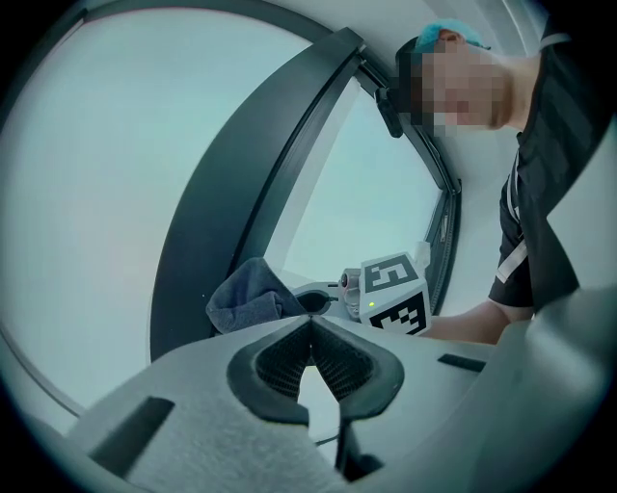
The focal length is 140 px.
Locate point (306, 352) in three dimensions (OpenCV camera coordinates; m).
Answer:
(-0.002, 0.082, 0.095)

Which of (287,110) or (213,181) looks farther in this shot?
(287,110)

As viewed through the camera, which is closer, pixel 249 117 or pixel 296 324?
pixel 296 324

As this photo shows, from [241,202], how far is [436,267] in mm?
871

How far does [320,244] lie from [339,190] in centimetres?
17.7

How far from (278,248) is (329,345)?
329mm

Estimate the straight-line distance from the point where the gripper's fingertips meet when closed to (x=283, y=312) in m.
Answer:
0.075

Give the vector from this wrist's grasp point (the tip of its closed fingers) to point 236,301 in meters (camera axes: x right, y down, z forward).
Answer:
(-0.090, 0.012, 0.041)

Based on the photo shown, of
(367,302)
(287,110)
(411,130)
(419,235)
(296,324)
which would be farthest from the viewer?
(419,235)

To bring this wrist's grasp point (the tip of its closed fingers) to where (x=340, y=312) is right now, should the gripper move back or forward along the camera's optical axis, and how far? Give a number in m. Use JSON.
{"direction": "forward", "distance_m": 0.046}

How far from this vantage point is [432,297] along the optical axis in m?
0.566

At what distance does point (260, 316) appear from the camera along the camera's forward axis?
5.72 inches

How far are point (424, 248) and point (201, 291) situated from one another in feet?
2.920

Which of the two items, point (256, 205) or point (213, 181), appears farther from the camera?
point (256, 205)

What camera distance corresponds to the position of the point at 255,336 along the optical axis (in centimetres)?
7.4

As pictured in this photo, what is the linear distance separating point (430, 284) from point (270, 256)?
2.528ft

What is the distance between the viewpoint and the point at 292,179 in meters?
0.200

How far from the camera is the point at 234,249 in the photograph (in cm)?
14.9

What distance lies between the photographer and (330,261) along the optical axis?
472 mm

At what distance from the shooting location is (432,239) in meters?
0.650

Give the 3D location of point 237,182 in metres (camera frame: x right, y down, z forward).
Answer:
(-0.076, -0.068, 0.141)

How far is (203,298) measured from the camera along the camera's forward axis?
13.6 cm

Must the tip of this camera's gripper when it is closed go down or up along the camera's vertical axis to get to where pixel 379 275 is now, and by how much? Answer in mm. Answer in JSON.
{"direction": "up", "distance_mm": 21}

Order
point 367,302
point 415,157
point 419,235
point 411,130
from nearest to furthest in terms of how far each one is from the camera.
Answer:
point 367,302, point 411,130, point 415,157, point 419,235

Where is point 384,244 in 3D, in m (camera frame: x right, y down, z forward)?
(0.311, -0.004, 0.560)

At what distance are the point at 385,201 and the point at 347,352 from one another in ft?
1.866

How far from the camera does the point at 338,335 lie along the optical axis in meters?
0.076
